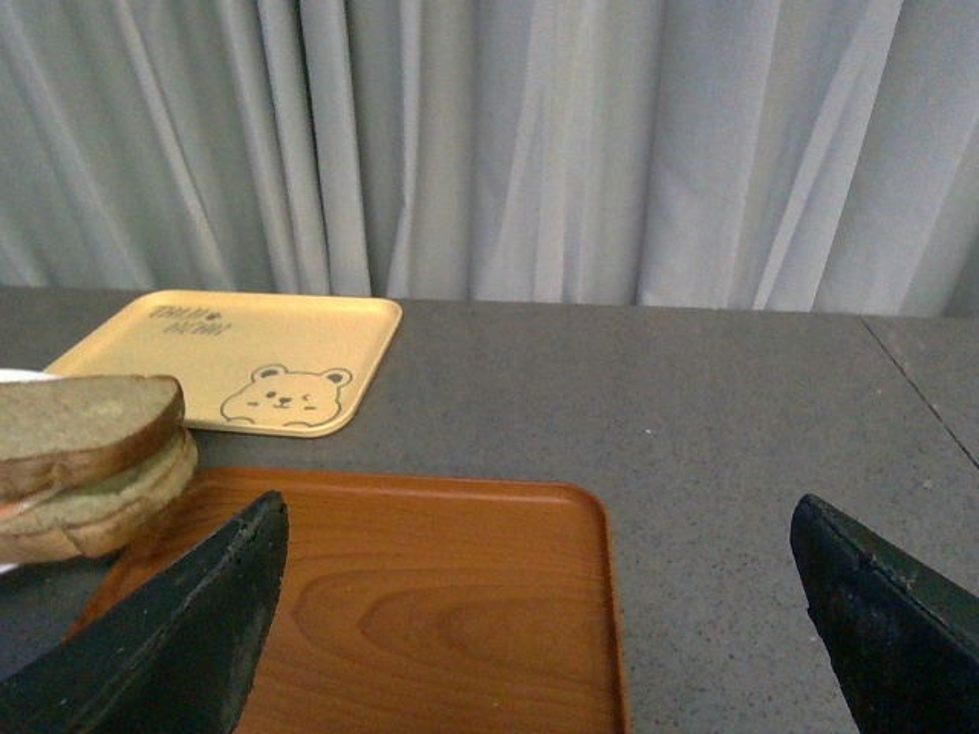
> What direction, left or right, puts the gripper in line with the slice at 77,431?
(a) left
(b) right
(a)
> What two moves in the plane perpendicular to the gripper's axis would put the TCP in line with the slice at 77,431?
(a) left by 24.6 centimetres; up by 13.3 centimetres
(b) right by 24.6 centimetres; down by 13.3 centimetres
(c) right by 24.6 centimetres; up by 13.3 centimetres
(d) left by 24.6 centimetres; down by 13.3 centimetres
(d)
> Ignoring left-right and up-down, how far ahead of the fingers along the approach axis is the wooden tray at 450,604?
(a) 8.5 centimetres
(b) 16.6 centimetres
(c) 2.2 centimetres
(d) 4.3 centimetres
(b)
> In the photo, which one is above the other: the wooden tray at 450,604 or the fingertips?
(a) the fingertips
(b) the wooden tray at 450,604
(a)
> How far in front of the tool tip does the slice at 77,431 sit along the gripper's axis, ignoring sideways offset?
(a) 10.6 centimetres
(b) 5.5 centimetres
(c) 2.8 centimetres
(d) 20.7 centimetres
(d)
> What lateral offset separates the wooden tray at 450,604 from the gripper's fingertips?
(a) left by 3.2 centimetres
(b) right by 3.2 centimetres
(a)
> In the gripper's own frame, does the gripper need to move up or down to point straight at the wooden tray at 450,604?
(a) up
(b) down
(b)
